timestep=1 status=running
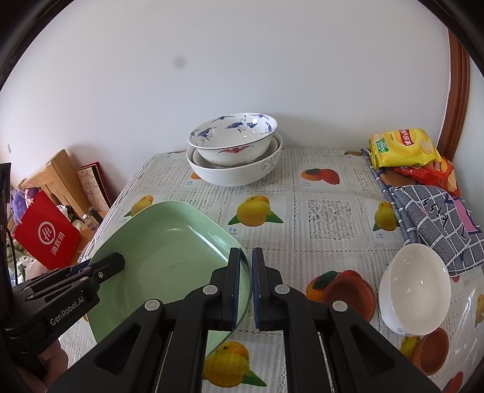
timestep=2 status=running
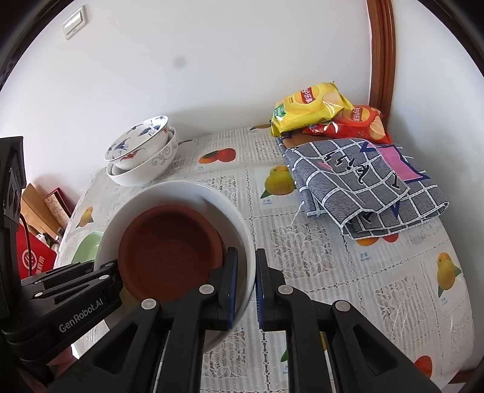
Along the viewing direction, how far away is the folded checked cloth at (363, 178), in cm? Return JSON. {"answer_cm": 25.7}
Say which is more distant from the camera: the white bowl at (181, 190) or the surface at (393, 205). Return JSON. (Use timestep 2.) {"answer": "surface at (393, 205)"}
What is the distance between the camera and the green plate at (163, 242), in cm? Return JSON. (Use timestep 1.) {"answer_cm": 16.9}
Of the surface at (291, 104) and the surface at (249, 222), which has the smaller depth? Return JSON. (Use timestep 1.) {"answer": "surface at (249, 222)"}
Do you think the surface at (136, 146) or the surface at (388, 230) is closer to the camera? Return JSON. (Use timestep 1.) {"answer": "surface at (388, 230)"}
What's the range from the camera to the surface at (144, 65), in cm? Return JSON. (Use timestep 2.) {"answer_cm": 31.7}
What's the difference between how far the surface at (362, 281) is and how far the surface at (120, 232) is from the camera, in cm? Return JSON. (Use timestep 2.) {"answer_cm": 6.5}
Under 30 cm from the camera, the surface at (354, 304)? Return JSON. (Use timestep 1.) {"answer": true}
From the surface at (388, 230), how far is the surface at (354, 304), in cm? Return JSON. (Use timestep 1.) {"answer_cm": 16.3}
